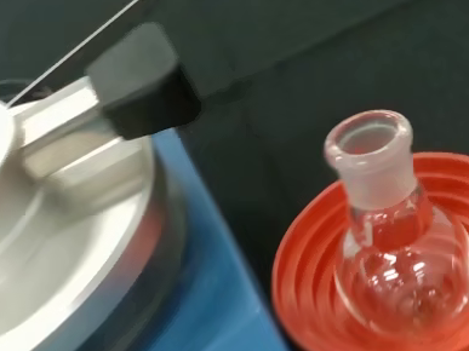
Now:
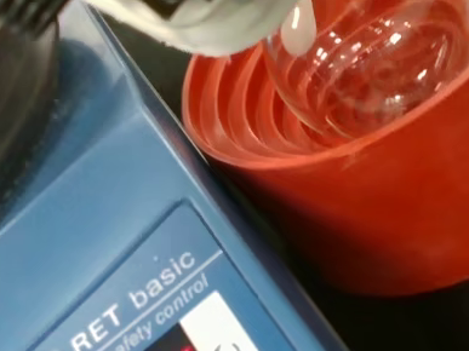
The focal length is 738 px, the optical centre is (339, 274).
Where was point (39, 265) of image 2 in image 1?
out of view
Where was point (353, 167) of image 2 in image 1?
out of view
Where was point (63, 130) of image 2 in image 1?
[186, 291]
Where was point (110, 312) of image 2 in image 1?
out of view
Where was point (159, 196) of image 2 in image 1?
out of view
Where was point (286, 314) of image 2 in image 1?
out of view
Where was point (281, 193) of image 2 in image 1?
out of view
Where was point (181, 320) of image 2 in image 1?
out of view
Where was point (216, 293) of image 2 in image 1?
out of view
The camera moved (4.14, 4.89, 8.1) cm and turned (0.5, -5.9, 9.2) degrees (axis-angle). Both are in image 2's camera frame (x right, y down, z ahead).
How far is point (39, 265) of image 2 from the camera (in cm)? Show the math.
Match in image 1: out of view, so can't triangulate
Depth ≈ 14.0 cm
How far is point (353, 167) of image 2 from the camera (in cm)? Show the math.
Match in image 1: out of view, so can't triangulate
Depth ≈ 14.0 cm
